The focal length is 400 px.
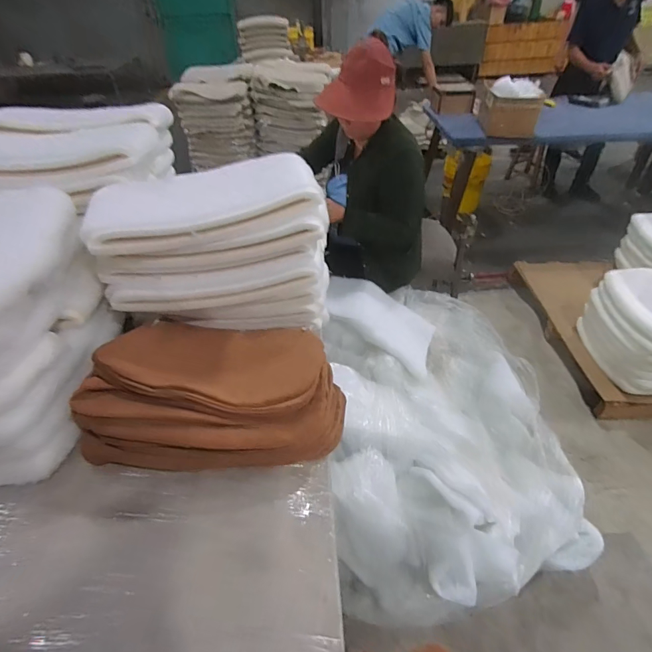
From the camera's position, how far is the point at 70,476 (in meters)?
0.775

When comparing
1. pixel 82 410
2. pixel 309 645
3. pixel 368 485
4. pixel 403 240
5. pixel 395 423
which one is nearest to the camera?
pixel 309 645

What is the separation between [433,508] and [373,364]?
1.602 feet

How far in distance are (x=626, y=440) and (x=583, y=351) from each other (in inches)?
16.12

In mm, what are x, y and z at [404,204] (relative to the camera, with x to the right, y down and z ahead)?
(304, -468, 1541)

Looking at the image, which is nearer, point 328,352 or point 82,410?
point 82,410

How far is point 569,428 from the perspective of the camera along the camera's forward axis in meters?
1.653

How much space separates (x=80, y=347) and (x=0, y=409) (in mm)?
194

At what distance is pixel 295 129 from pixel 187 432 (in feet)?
7.038

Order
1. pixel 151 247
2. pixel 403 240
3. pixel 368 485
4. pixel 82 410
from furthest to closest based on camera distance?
pixel 403 240
pixel 368 485
pixel 151 247
pixel 82 410

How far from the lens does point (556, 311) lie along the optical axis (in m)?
1.949

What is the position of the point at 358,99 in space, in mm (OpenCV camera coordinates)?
(107, -738, 1304)

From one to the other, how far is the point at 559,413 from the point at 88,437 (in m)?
1.741

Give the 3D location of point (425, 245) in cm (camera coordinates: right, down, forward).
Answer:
(42.3, -34.1, 170.3)

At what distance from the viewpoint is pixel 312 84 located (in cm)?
222.9

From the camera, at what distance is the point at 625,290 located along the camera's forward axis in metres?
1.594

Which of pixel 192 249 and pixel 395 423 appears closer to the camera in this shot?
pixel 192 249

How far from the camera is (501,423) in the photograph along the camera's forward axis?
1378 millimetres

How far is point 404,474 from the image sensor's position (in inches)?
44.08

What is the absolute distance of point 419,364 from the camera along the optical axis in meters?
1.508

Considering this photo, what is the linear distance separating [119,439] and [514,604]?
1.243 metres

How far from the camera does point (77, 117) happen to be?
3.786 feet
